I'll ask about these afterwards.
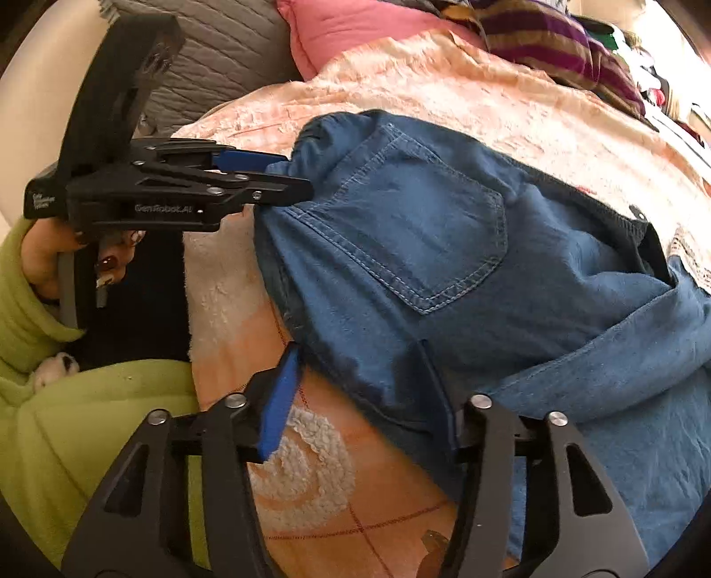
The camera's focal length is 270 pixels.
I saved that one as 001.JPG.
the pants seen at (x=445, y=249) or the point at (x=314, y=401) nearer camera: The point at (x=314, y=401).
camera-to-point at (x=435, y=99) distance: 0.322 m.
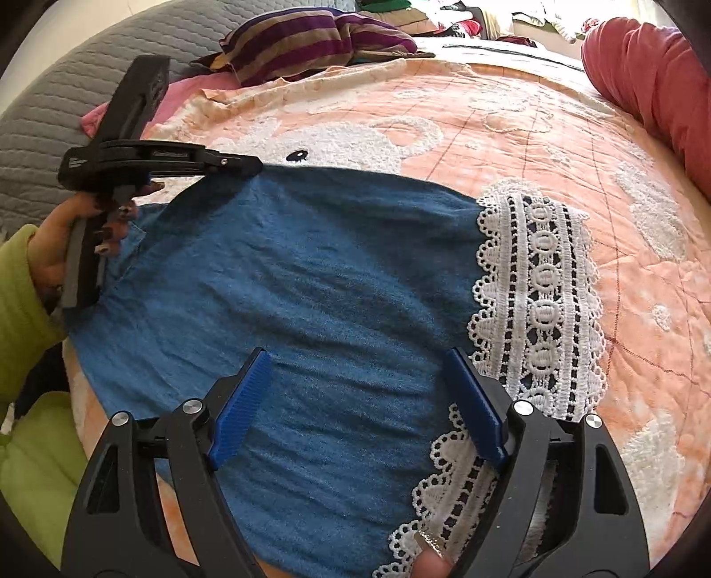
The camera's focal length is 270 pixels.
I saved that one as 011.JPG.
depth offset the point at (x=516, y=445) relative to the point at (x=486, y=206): -0.082 m.
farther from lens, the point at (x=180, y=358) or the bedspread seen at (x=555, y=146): The bedspread seen at (x=555, y=146).
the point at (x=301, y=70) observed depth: 0.552 m.
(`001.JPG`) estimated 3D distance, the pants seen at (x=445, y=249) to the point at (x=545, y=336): 0.067 m.
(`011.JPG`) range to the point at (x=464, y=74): 0.378 m.
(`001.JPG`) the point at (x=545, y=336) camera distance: 0.095 m.
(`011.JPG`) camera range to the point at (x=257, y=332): 0.131 m.
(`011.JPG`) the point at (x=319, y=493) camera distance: 0.080 m.
